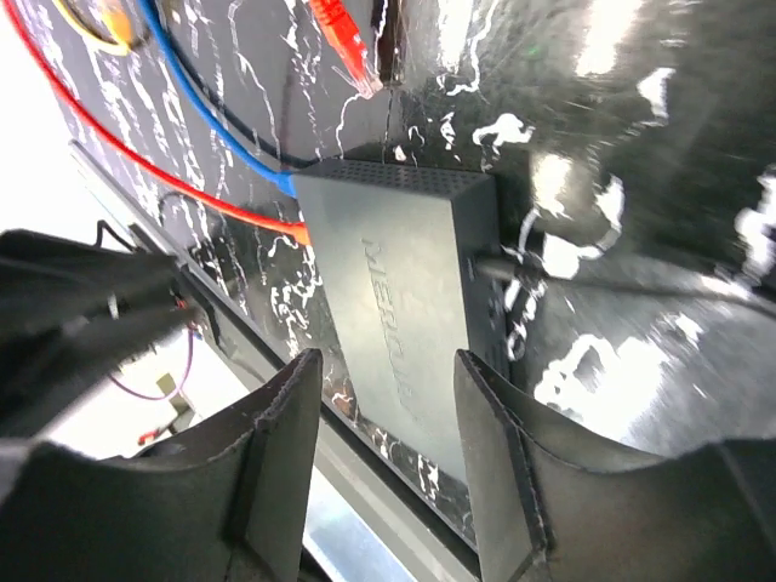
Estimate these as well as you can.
forward distance from the fingertips along the approach axis to the red plug at x=341, y=30:
11 centimeters
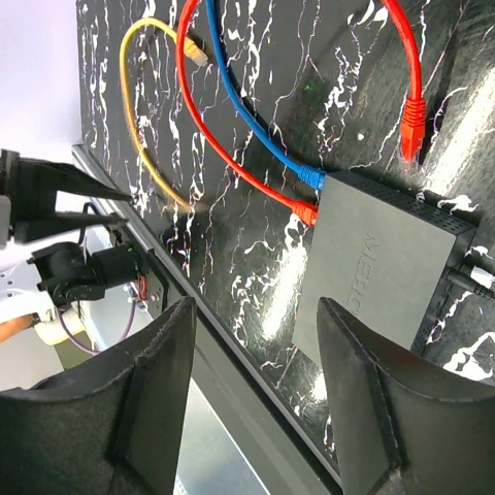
forward distance from the fingertips along the approach axis to the red plug at x=414, y=121:
12 centimeters
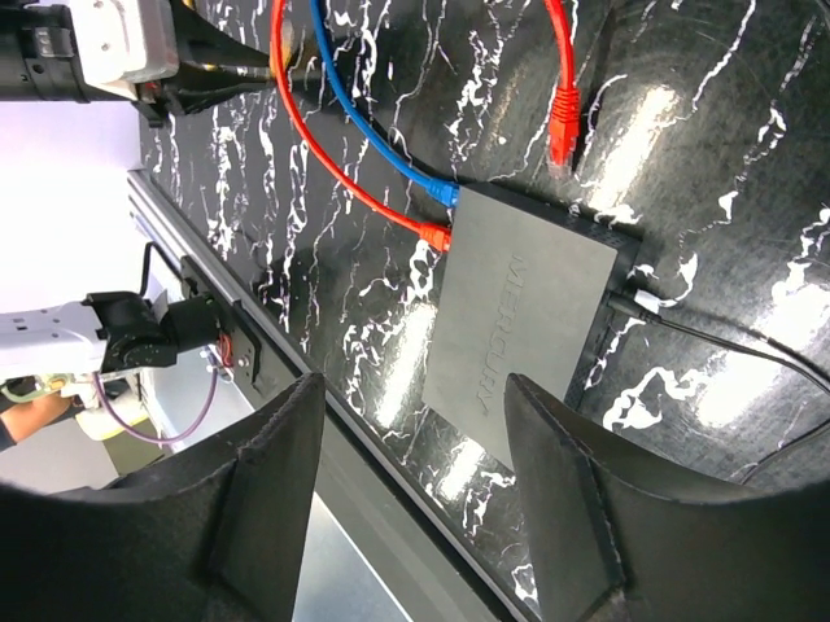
forward distance from the fingertips along the approach axis to the red plug at x=566, y=103:
15 centimeters
